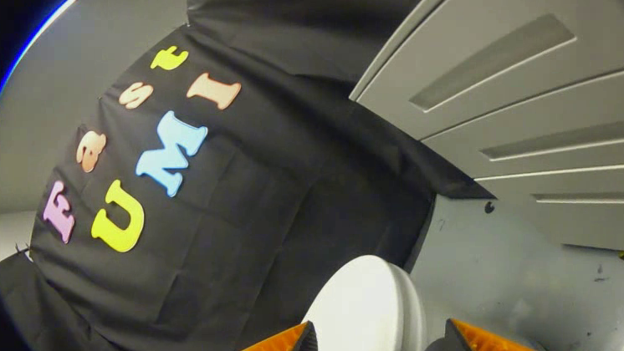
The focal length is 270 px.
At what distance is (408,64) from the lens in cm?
22.3

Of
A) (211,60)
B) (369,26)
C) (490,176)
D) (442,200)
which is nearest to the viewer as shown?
(490,176)

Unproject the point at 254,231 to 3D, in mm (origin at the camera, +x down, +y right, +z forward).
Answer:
(227, -220, 992)

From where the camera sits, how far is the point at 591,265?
0.26 m

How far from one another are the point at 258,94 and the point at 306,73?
25.6 centimetres

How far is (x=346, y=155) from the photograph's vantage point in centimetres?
110.0

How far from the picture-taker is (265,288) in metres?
0.92

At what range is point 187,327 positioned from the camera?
84.2 cm

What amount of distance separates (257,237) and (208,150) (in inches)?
18.05

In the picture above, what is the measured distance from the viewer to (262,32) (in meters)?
1.02

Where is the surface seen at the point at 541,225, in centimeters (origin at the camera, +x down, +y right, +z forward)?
(8.7, 38.5, 33.8)

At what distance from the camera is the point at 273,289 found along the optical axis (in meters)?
0.92

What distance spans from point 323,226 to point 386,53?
850mm

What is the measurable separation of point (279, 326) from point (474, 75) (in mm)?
1023

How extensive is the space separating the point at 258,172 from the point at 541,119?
0.98 meters

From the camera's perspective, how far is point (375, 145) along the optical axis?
109.2 centimetres

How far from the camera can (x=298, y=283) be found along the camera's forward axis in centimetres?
92.6

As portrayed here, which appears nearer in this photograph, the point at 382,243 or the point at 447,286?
the point at 447,286

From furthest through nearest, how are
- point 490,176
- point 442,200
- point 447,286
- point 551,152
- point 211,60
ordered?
point 211,60
point 442,200
point 447,286
point 490,176
point 551,152

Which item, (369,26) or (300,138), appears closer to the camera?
(369,26)

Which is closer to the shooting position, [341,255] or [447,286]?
[447,286]

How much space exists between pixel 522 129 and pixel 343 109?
0.91 metres

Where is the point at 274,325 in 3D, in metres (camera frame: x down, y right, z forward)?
(0.611, -0.172, 0.862)
